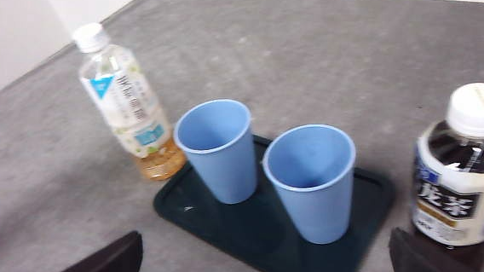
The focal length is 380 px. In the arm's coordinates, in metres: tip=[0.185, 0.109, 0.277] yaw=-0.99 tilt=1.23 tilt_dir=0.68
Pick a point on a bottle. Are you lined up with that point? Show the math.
Bottle: pixel (112, 78)
Where the gripper would land, going straight down: below the image
Gap right in the image ≈ -0.185 m
Gap up in the image ≈ 0.278 m
Image right, in the arm's axes = (cos(yaw), sin(yaw)) = (cos(-0.99), sin(-0.99)) = (0.549, -0.836)
Image up, in the arm's axes = (-sin(yaw), cos(yaw)) = (0.836, 0.549)
Move = gap right × image right + gap up × image up = -0.185 × (0.549, -0.836) + 0.278 × (0.836, 0.549) = (0.131, 0.307) m
Target = tip + move = (0.185, 0.109) + (0.131, 0.307) = (0.316, 0.416) m
Length of the move = √(0.131² + 0.307²) = 0.334 m
Lined up (within 0.02 m)? 0.334 ≥ 0.02, so no
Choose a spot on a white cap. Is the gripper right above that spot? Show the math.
White cap: pixel (479, 106)
Where the gripper would land, going straight down: below the image
Gap right in the image ≈ 0.110 m
Gap up in the image ≈ 0.105 m
Image right, in the arm's axes = (cos(yaw), sin(yaw)) = (cos(-0.99), sin(-0.99)) = (0.549, -0.836)
Image up, in the arm's axes = (-sin(yaw), cos(yaw)) = (0.836, 0.549)
Move = gap right × image right + gap up × image up = 0.110 × (0.549, -0.836) + 0.105 × (0.836, 0.549) = (0.148, -0.034) m
Target = tip + move = (0.185, 0.109) + (0.148, -0.034) = (0.333, 0.075) m
Length of the move = √(0.148² + (-0.034)²) = 0.152 m
Lined up (within 0.02 m)? 0.152 ≥ 0.02, so no
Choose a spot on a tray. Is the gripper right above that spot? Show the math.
Tray: pixel (254, 229)
Where the gripper would land, going straight down: below the image
Gap right in the image ≈ -0.073 m
Gap up in the image ≈ 0.187 m
Image right, in the arm's axes = (cos(yaw), sin(yaw)) = (cos(-0.99), sin(-0.99)) = (0.549, -0.836)
Image up, in the arm's axes = (-sin(yaw), cos(yaw)) = (0.836, 0.549)
Move = gap right × image right + gap up × image up = -0.073 × (0.549, -0.836) + 0.187 × (0.836, 0.549) = (0.116, 0.164) m
Target = tip + move = (0.185, 0.109) + (0.116, 0.164) = (0.301, 0.273) m
Length of the move = √(0.116² + 0.164²) = 0.201 m
Lined up (within 0.02 m)? 0.201 ≥ 0.02, so no
